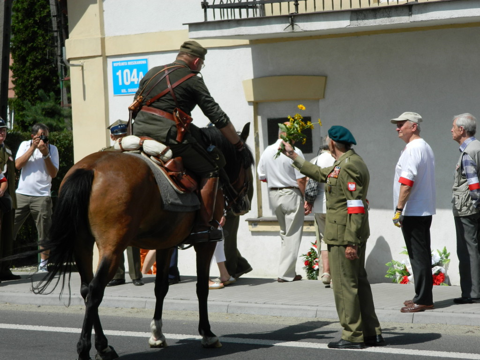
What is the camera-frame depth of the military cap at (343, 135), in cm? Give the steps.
Edge pixels: (327, 133), (355, 139)
Actual size parallel to the image plane ≈ 21.6 cm
Size in the image = √((355 - 327)² + (139 - 133)²) = 29 px
Focal length ≈ 1790 px
Depth = focal length · actual size / size in the image = 1790 · 21.6 / 29 = 1333.2 cm
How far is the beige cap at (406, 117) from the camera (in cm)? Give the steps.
Edge pixels: (390, 119), (422, 119)
Actual size parallel to the image plane ≈ 27.6 cm
Size in the image = 422 - 390 = 32 px
Depth = focal length · actual size / size in the image = 1790 · 27.6 / 32 = 1543.9 cm
